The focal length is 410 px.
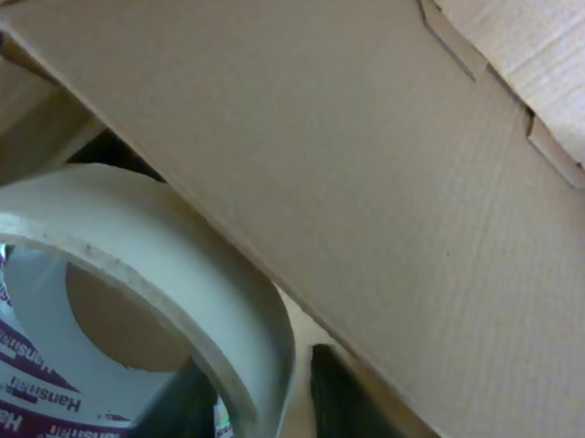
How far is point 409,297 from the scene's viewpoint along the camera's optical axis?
88mm

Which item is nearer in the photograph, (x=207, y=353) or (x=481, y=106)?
(x=207, y=353)

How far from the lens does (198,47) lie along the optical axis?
81 millimetres

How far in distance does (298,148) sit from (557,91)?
0.393 feet

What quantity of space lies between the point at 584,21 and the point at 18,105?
16.6cm

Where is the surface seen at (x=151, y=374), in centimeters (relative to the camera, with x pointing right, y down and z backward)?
(-5.7, 6.3, -16.3)

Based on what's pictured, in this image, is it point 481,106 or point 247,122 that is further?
point 481,106

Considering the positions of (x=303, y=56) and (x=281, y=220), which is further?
(x=303, y=56)

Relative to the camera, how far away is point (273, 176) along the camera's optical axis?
7.9cm

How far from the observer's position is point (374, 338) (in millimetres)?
78

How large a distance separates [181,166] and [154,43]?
0.086 ft

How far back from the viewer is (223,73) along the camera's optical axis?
0.271ft

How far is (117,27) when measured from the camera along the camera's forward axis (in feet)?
0.24

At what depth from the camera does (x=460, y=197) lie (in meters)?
0.11

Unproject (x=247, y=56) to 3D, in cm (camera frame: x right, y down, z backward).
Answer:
(-1.0, -3.5, -8.9)

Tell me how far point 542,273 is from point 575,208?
0.05 m

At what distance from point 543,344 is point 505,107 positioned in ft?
0.28

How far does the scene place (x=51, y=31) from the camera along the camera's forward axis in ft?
0.21

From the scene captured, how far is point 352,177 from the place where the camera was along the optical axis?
0.09 meters

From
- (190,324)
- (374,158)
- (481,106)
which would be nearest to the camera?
(190,324)

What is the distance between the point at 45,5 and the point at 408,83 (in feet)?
0.31

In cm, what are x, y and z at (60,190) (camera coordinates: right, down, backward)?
(-4.4, -0.5, -7.5)

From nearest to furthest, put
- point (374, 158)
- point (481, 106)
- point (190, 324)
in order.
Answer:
point (190, 324) → point (374, 158) → point (481, 106)
